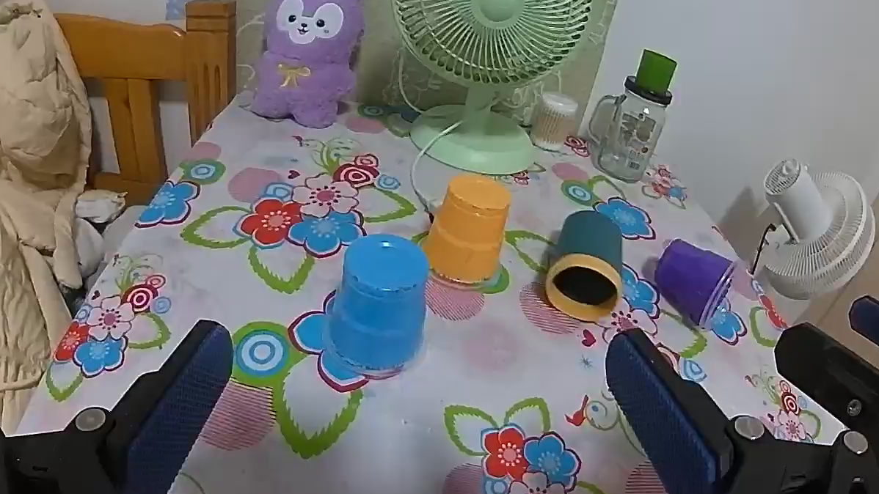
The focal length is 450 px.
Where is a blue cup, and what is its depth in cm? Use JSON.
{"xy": [376, 305], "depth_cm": 26.4}
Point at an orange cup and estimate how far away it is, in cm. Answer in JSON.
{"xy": [468, 228], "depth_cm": 35.5}
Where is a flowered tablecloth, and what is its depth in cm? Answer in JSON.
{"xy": [382, 461], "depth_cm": 24.1}
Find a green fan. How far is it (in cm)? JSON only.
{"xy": [489, 28], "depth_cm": 42.7}
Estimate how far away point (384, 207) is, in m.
0.465
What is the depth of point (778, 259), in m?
0.684
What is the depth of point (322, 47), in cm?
54.9
